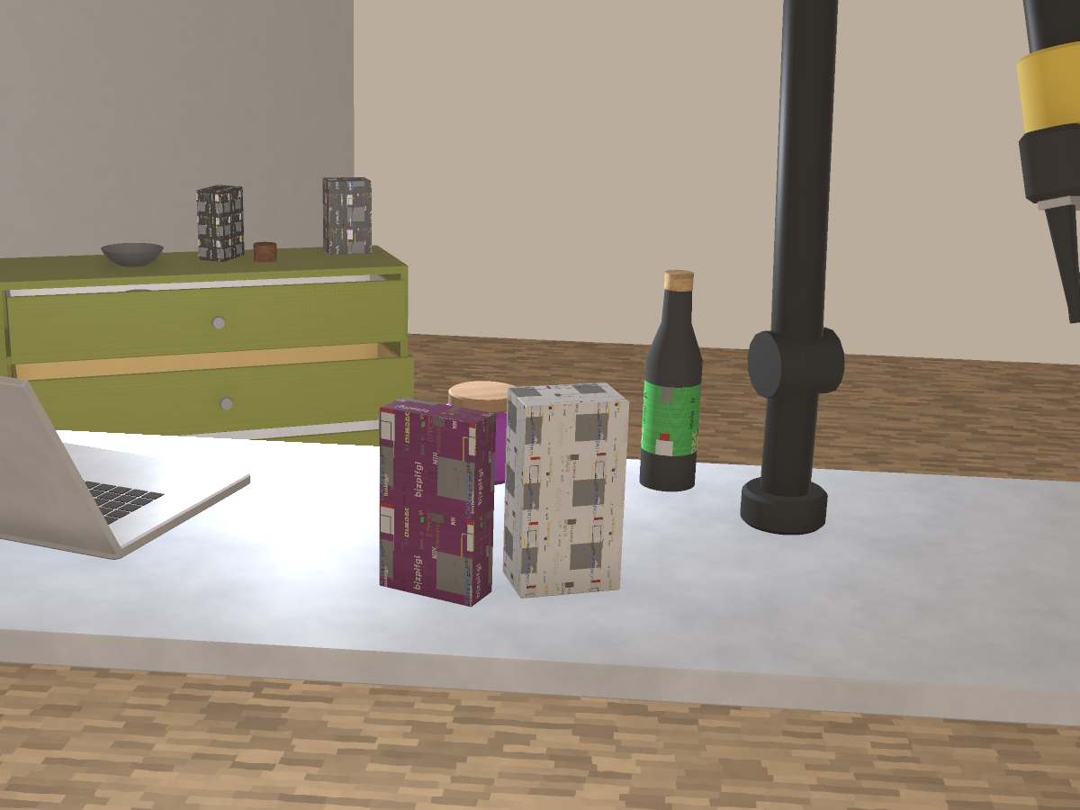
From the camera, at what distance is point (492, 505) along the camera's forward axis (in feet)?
4.12

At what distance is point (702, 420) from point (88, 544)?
373.4cm

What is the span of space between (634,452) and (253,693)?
1.89m

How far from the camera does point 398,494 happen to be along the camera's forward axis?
1253 millimetres

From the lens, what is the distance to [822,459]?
4563 mm

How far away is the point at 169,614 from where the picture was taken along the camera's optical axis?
1.22 metres

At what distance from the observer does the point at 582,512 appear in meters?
1.26

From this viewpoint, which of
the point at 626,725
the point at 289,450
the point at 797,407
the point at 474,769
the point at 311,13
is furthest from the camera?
the point at 311,13

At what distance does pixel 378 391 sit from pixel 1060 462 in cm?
248.8

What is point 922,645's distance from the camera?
1.20 m

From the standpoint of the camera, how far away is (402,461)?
1243mm

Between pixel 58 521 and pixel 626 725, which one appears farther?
pixel 626 725

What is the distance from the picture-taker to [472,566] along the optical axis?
1.24 m

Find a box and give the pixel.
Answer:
[436,499]

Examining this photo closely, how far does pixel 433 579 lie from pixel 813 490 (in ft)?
1.39

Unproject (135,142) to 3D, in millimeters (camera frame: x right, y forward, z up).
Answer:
(-1430, 5147, 928)

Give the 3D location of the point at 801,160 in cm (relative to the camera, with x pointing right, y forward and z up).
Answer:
(24.5, 136.3, 22.9)

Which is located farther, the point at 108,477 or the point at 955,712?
the point at 108,477
